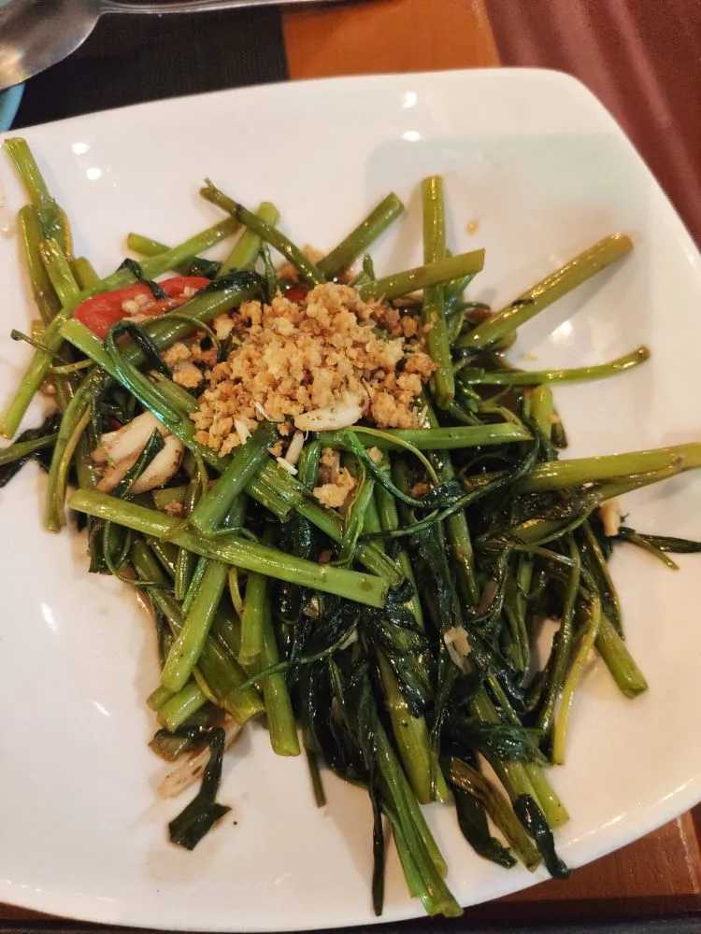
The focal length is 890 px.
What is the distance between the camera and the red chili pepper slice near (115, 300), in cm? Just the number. 28.6
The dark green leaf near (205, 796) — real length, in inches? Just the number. 1.4
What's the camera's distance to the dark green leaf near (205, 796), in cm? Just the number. 25.2
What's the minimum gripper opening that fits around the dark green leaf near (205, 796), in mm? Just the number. 10
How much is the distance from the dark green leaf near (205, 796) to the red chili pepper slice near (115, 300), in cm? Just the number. 15.5
